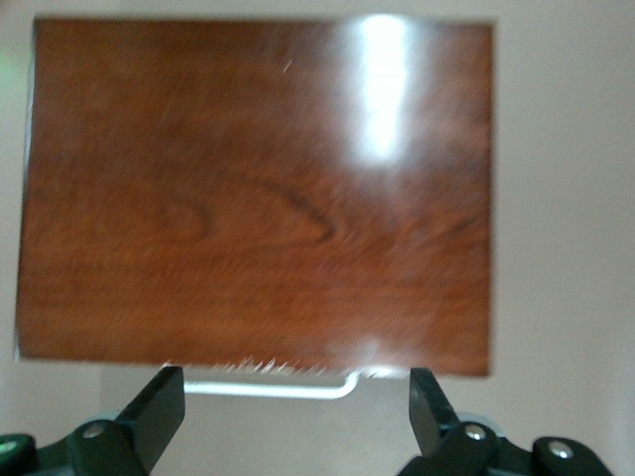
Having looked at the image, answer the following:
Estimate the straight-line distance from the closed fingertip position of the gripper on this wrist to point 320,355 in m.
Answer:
0.106

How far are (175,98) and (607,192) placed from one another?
20.15 inches

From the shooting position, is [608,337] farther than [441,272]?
Yes

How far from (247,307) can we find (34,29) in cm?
26.5

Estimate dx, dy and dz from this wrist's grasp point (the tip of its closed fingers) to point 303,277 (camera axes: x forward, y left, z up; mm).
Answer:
(107, 2, 38)

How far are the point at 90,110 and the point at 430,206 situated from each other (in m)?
0.259

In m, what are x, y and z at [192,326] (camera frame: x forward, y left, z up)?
(0.272, 0.090, -0.060)

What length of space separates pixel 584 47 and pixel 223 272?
539mm

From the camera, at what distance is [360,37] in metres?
0.280

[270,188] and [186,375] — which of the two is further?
[186,375]

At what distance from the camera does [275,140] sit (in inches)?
10.91

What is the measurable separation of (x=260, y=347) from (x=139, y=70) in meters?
0.222

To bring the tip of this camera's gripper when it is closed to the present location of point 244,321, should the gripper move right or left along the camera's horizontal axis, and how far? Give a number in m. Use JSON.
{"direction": "left", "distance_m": 0.043}

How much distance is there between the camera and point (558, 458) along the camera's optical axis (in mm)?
93

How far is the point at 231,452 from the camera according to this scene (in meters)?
0.471

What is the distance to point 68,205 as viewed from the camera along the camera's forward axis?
10.98 inches

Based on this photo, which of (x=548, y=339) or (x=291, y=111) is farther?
(x=548, y=339)

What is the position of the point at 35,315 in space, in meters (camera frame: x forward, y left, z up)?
(0.275, 0.206, -0.053)

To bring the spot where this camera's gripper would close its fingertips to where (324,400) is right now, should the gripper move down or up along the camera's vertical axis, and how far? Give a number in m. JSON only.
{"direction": "down", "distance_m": 0.132}

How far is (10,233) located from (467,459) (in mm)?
598

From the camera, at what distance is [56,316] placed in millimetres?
274

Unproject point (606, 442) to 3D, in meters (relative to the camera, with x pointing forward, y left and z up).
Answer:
(0.464, -0.348, -0.244)

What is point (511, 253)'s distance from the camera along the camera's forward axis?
48.0 centimetres

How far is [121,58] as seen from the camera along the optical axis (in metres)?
0.285

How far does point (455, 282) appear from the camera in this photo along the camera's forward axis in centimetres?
26.9
